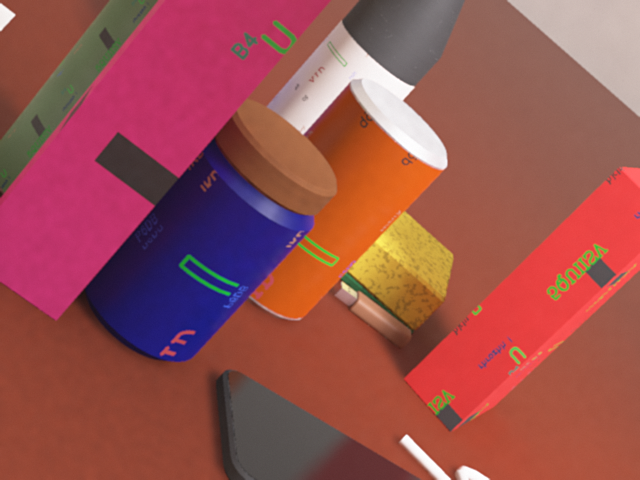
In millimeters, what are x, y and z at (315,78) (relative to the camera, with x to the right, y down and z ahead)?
(-3, -97, 731)

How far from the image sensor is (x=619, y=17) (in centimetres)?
300.8

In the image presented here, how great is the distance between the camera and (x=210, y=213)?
488mm

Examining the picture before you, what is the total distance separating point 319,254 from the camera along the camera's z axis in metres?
0.622

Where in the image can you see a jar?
(213, 236)

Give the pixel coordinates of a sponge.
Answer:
(403,272)

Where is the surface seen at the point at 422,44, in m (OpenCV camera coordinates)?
(0.060, -0.115, 0.714)

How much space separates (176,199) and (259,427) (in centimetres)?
10.8

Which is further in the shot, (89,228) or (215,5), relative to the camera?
(89,228)

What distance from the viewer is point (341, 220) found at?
0.613 m

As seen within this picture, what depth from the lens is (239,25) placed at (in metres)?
0.443

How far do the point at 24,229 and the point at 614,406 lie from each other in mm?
619

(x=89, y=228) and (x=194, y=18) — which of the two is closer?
(x=194, y=18)

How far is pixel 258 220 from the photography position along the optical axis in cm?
48.8

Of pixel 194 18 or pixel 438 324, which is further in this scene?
pixel 438 324

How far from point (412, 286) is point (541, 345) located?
0.345 feet

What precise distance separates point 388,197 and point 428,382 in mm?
138

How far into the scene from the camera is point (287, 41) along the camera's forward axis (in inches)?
17.54

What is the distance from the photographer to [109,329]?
514mm
